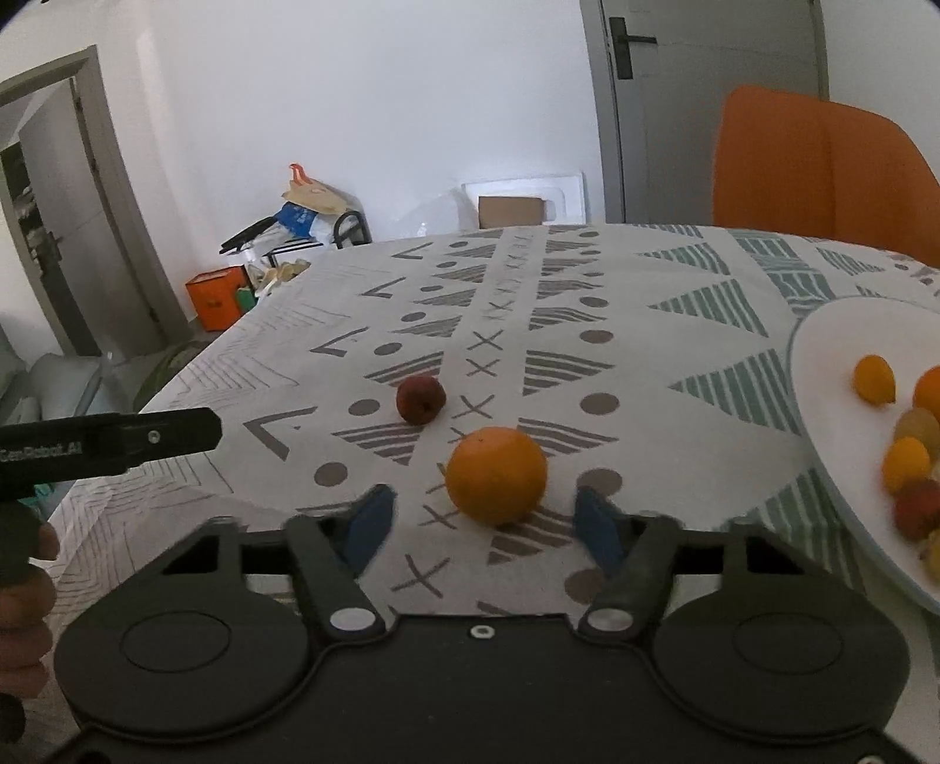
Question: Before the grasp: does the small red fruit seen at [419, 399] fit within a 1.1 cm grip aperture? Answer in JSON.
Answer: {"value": false}

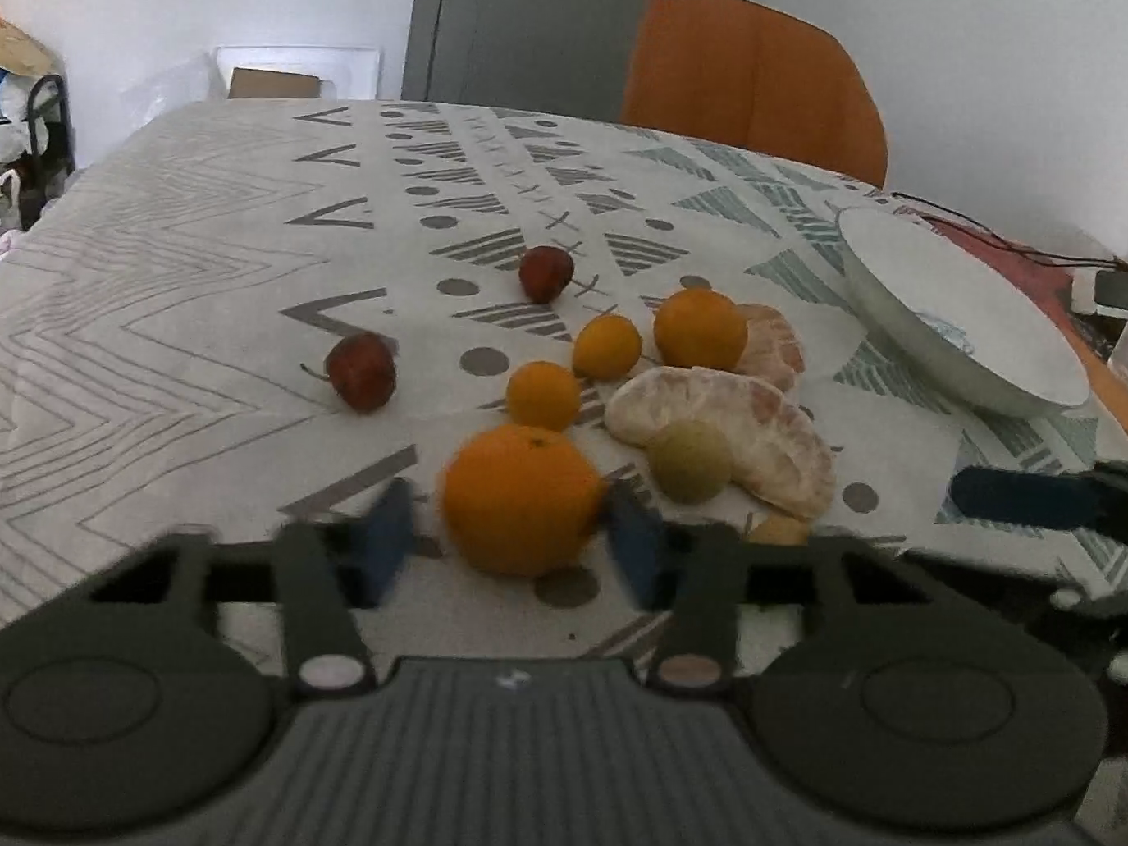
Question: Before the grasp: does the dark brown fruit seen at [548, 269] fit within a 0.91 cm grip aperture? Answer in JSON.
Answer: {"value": false}

